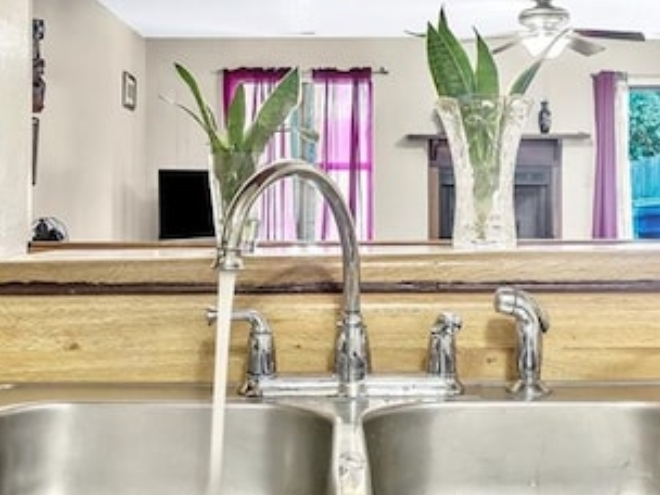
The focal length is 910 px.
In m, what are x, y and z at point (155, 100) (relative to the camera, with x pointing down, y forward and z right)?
(-1.14, 7.03, -1.35)

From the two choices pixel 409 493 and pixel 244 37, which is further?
pixel 244 37

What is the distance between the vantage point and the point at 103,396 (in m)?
0.95

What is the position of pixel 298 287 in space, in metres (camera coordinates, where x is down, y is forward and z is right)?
(0.04, 1.03, -0.04)

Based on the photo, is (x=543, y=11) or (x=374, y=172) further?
(x=374, y=172)

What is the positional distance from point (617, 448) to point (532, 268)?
222 millimetres

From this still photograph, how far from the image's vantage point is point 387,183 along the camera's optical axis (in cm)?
709

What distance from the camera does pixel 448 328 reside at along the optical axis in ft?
3.14

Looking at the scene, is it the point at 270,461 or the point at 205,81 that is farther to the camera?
the point at 205,81

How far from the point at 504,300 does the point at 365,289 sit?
182 mm

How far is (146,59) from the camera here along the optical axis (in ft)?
22.6

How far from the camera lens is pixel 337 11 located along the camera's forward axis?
603 cm

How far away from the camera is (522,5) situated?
5693 millimetres

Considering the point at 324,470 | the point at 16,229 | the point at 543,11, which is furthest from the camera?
the point at 543,11

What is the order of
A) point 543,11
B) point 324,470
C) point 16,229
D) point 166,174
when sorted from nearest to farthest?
point 324,470 → point 16,229 → point 543,11 → point 166,174

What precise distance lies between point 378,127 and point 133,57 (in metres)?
1.92

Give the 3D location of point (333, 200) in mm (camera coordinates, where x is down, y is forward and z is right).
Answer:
(-47, 911, 3)

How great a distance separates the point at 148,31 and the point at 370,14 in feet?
5.60

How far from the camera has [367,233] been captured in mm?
6991

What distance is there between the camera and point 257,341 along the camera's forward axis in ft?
3.16

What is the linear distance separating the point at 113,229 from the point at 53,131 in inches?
55.3

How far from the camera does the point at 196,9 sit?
5.81 metres

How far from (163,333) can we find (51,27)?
4.01 m
